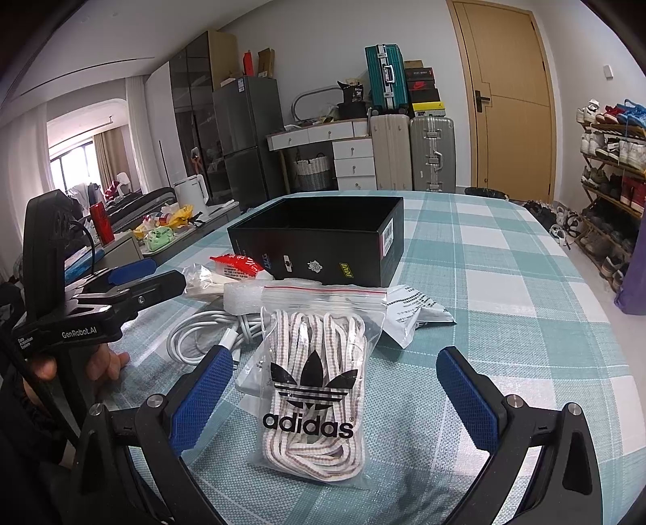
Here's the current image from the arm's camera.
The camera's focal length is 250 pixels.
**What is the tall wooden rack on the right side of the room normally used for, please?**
It is normally used for storing shoes neatly.

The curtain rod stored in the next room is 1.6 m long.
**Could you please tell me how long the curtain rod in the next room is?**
The curtain rod in the next room is 1.6 m long.

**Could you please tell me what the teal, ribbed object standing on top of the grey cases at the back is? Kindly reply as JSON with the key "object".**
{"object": "suitcase"}

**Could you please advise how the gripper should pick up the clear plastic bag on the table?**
Close the jaws gently around the sides of the bag, so that it is held firmly without tearing the plastic.

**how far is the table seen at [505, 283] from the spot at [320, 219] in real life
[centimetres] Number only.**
26.3

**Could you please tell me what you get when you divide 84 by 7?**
Dividing 84 by 7 gives 12.

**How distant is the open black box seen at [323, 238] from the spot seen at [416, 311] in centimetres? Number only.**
10.2

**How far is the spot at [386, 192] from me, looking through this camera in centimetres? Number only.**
62.9

